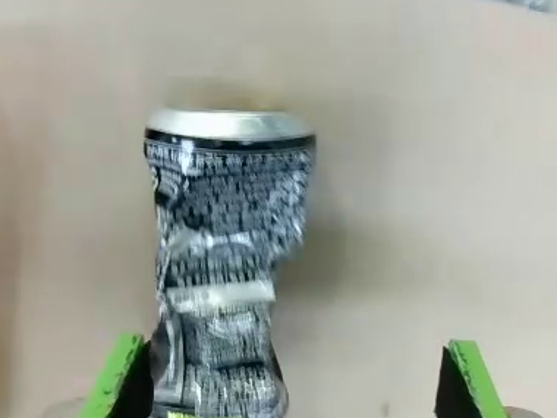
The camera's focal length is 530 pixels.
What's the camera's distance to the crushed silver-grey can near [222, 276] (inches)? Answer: 5.9 in
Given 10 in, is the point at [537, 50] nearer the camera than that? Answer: Yep
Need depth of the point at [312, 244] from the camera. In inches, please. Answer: 7.7 in
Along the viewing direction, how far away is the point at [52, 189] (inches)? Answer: 7.5 in
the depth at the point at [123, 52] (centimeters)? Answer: 17.9 cm
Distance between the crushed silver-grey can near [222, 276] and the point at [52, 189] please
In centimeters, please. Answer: 8.4 cm
